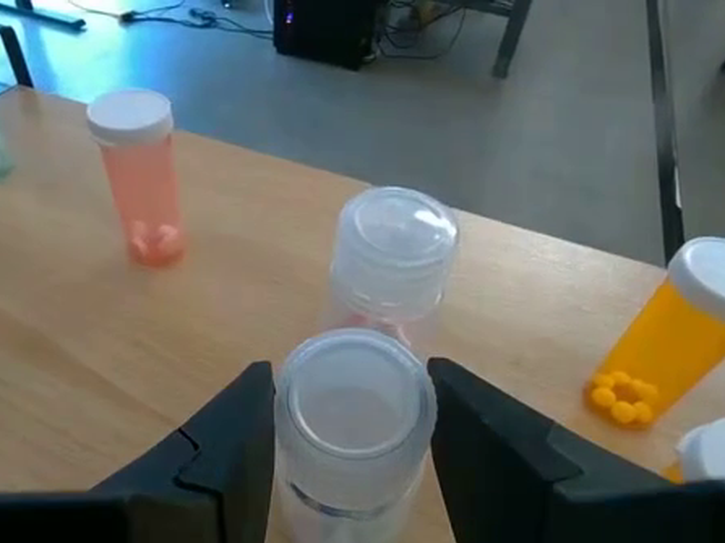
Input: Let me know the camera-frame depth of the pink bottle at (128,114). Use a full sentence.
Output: The pink bottle at (128,114) is at a depth of 17cm.
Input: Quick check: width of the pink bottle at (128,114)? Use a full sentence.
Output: The width across the pink bottle at (128,114) works out to 2cm.
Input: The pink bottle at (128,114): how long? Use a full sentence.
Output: The overall length of the pink bottle at (128,114) works out to 7cm.
